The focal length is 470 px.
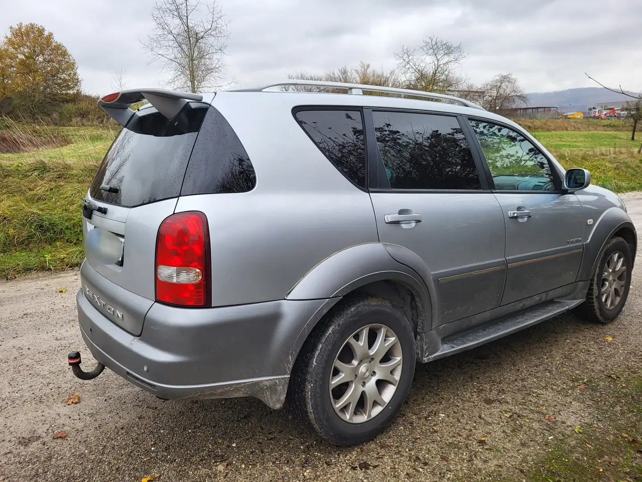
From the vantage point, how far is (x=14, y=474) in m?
2.28

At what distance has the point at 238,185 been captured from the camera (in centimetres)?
210

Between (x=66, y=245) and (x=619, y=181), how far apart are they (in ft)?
60.8

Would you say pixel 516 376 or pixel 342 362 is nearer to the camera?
pixel 342 362

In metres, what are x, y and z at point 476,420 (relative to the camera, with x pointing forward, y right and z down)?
(2.70, 0.90, 1.04)

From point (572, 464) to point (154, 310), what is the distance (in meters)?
2.15

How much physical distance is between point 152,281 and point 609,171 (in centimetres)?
2187

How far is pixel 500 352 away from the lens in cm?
364

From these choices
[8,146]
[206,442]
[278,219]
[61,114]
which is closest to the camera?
[278,219]

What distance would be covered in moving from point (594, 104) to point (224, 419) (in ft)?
23.4

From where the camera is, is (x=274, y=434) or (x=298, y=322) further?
(x=274, y=434)

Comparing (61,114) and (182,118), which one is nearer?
(182,118)

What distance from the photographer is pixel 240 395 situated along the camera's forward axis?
2168 millimetres

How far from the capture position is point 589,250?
378 centimetres

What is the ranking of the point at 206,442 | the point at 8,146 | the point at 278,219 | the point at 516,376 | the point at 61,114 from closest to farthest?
the point at 278,219 → the point at 206,442 → the point at 516,376 → the point at 8,146 → the point at 61,114

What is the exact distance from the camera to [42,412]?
2824 mm

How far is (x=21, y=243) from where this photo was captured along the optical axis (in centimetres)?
690

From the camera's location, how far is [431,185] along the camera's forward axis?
2793 mm

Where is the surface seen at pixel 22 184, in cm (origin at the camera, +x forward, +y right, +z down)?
(848, -542, -102)

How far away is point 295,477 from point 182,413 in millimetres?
915

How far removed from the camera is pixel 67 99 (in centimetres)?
1975

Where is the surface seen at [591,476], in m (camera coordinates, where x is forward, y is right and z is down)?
(2.23, 1.29, 1.13)

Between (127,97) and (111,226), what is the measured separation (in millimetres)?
681
